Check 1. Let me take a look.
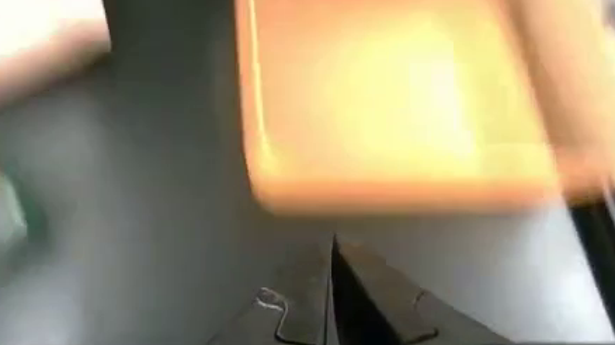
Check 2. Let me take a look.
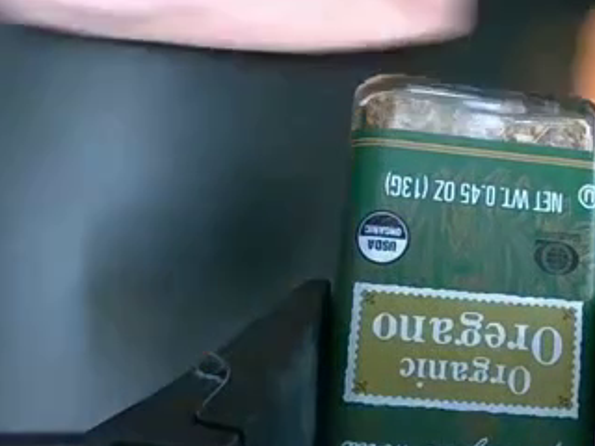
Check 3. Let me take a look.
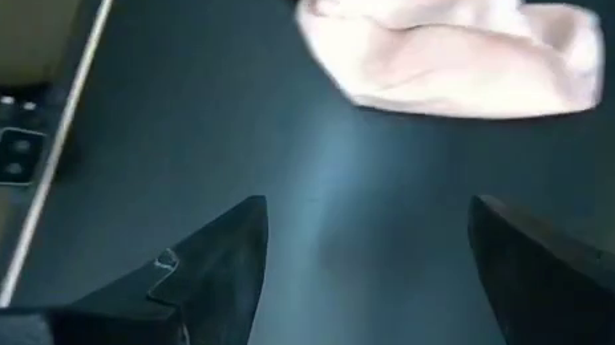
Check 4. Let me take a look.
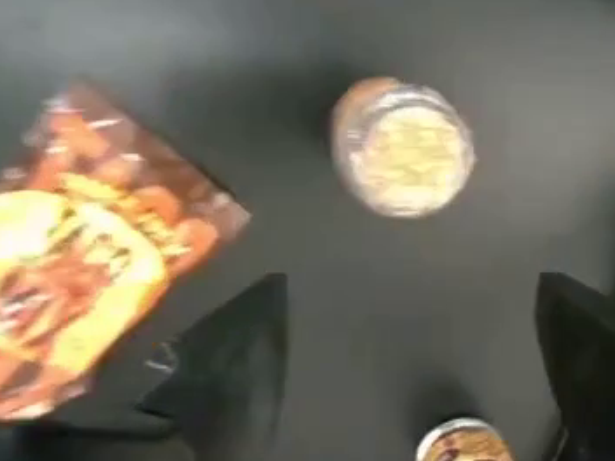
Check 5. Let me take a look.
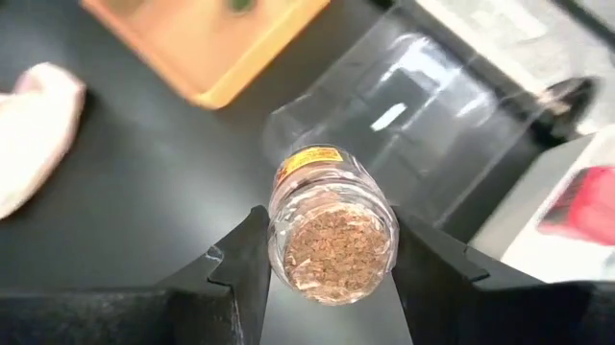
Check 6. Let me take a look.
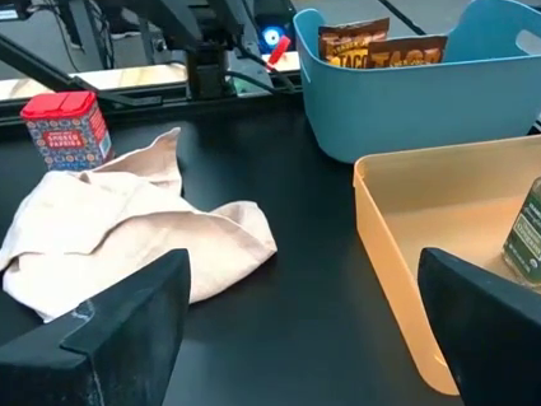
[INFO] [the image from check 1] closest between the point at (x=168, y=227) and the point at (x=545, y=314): The point at (x=168, y=227).
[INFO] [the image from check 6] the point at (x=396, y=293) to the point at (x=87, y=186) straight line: 27.5cm.
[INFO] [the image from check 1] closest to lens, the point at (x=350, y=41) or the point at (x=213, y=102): The point at (x=213, y=102).
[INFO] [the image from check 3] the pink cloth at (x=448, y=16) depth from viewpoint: 24.7cm.
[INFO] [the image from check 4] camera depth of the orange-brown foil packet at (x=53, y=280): 22.9cm.
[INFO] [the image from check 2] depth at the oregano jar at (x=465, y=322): 8.8cm.
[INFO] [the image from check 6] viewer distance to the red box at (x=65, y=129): 42.2cm.
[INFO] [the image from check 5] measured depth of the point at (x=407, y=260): 8.5cm.
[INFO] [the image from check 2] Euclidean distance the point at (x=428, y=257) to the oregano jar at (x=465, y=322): 1.1cm.
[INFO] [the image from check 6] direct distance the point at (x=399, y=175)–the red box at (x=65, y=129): 33.2cm.
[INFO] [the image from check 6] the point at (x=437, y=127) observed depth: 41.3cm.
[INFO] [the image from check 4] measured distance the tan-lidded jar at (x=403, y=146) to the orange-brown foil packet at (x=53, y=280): 14.7cm.
